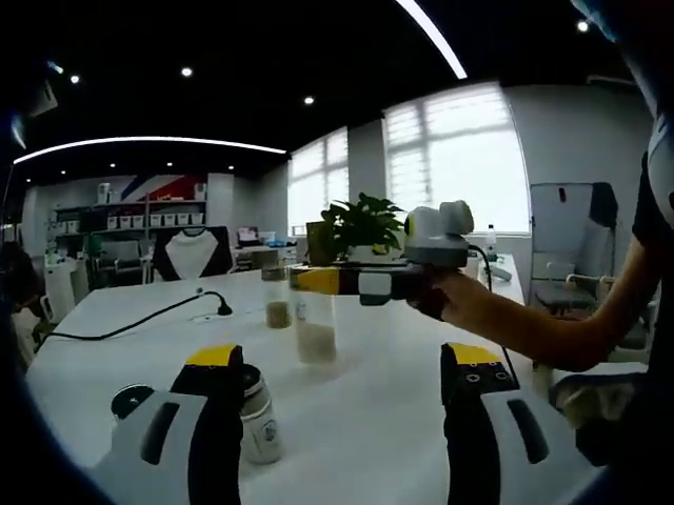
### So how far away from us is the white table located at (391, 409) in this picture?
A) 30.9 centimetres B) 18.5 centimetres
B) 18.5 centimetres

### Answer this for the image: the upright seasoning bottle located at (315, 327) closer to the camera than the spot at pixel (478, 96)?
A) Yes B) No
A) Yes

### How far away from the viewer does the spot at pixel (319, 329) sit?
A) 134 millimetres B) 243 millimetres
B) 243 millimetres

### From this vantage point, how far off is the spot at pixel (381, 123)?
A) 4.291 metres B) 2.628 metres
B) 2.628 metres

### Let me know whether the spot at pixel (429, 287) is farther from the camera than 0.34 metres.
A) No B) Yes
A) No

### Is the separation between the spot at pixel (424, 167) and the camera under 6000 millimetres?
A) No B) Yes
B) Yes

